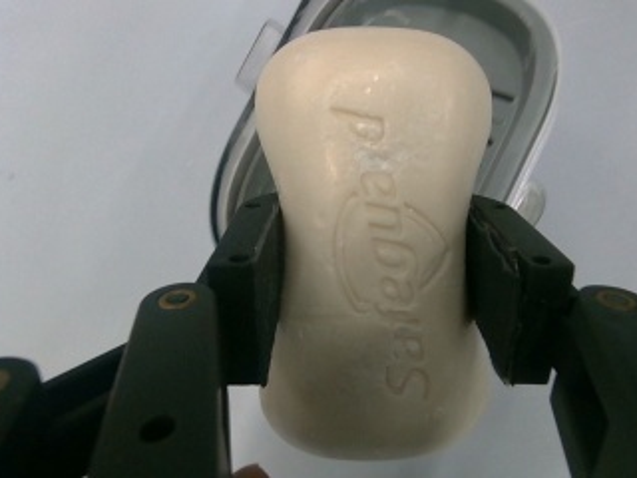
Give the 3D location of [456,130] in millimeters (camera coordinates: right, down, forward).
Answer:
(28, -22, 86)

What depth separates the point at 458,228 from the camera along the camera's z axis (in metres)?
0.092

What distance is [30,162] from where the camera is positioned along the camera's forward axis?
0.643 feet

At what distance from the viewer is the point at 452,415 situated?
3.61 inches

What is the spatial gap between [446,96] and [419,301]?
4.2 centimetres

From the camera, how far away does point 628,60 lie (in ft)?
0.587

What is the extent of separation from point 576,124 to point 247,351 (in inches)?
6.86

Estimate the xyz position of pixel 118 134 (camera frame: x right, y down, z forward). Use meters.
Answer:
(-0.087, -0.046, 0.194)

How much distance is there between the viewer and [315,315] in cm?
9.3

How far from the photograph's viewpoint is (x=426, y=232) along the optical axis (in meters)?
0.088

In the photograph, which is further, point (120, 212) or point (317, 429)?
point (120, 212)

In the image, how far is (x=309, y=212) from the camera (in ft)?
0.299

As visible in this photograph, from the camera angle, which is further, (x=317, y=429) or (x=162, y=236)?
(x=162, y=236)

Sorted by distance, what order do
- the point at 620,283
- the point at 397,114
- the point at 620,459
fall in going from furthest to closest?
the point at 620,283, the point at 397,114, the point at 620,459

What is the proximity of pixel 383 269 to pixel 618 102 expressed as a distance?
0.529 ft

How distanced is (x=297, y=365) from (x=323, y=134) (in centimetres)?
5.0

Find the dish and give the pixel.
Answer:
(508, 68)

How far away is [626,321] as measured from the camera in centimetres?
6.5
